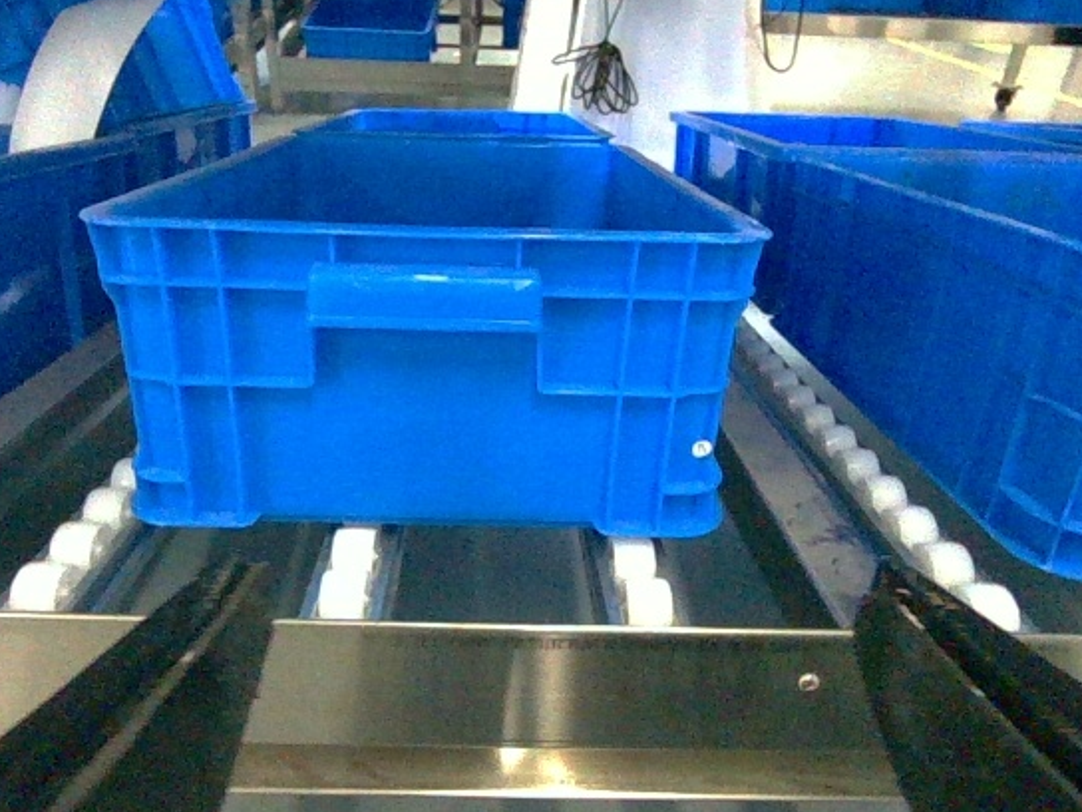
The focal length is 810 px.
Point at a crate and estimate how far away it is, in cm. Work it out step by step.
Location: (384, 329)
Edges: (122, 327), (730, 338)
Apparent size = √((730 - 122)² + (338 - 327)²) = 608 px
Physical size ≈ 29.1 cm
Distance from the camera = focal length × physical size / apparent size = 810 × 29.1 / 608 = 38.8 cm
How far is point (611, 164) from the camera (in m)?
0.75
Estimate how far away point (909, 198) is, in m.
0.53
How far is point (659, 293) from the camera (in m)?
0.37
